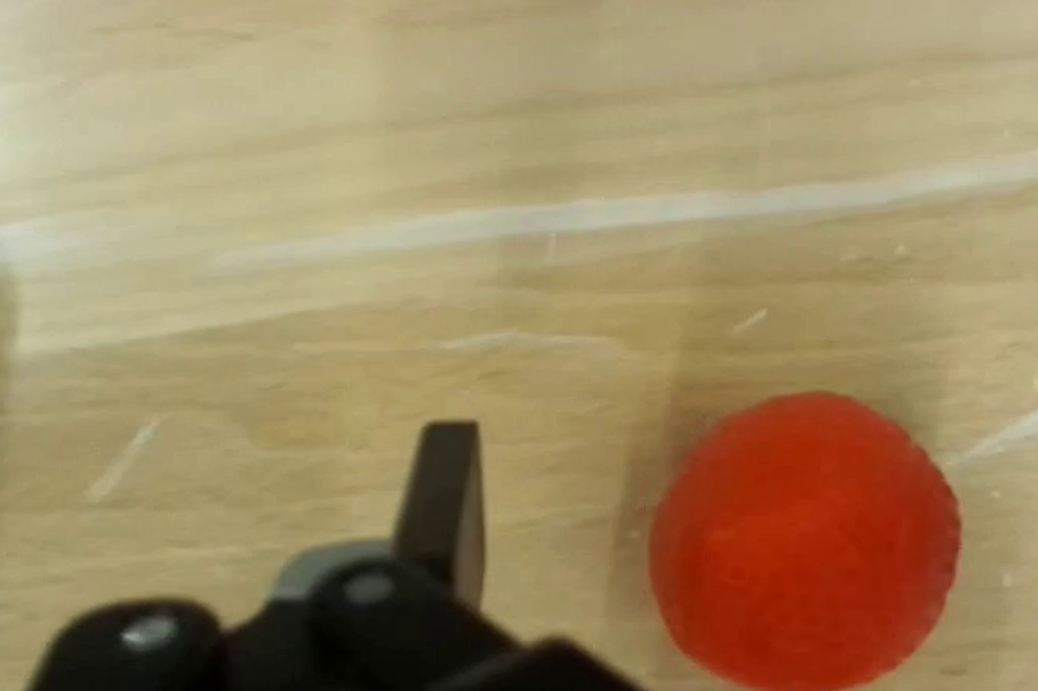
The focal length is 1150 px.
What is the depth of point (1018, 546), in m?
0.19
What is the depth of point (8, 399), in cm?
19.1
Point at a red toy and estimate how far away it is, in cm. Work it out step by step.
Pixel: (802, 541)
Opposite edges: (732, 682), (881, 412)
Size in the image = sqrt((881 - 732)^2 + (682 - 412)^2) = 308 px
Physical size ≈ 4.3 cm
Distance from the camera = focal length * physical size / size in the image = 1150 * 4.3 / 308 = 16.1 cm
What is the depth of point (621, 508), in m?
0.19
